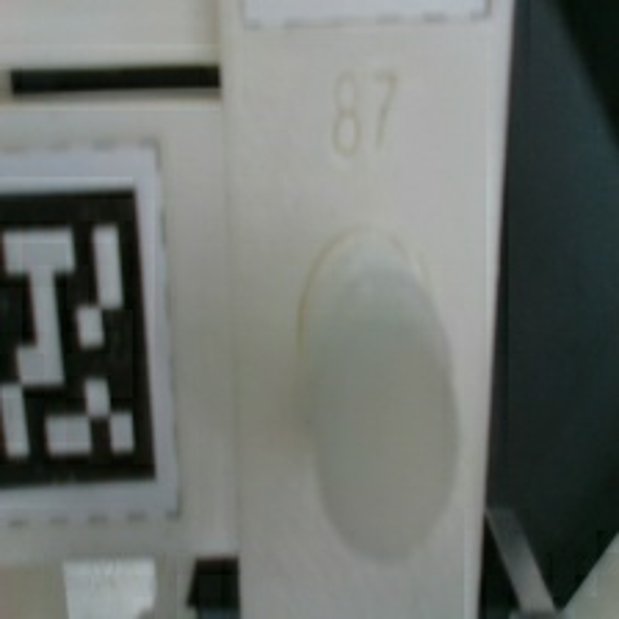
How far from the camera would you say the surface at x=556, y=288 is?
15.5 cm
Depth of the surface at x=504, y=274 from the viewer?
15.3 cm
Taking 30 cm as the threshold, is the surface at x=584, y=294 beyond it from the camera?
No
